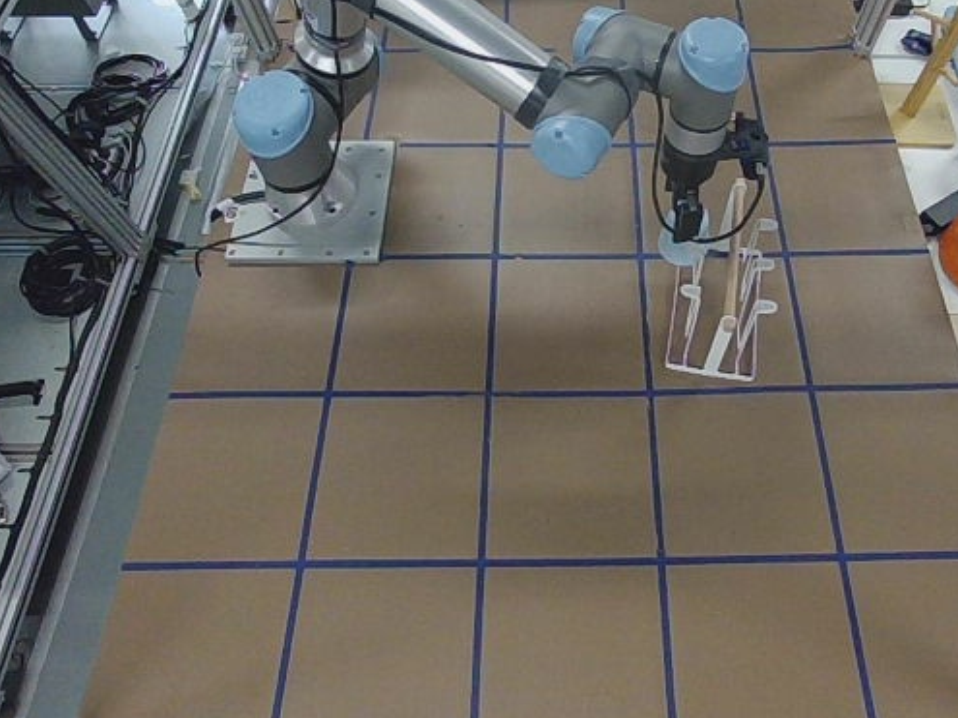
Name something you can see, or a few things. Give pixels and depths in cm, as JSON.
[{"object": "wooden mug tree stand", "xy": [924, 101], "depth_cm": 141.9}, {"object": "black power adapter", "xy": [929, 221], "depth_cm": 126.1}]
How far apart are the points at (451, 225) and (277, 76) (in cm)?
34.8
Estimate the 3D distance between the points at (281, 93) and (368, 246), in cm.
27.2
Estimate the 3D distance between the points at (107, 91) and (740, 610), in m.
2.362
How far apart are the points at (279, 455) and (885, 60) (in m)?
1.384
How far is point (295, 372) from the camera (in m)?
1.082
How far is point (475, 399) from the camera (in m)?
1.055
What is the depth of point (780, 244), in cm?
118.6
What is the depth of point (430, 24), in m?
0.715
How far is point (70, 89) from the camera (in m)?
2.252
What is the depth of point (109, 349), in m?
1.859
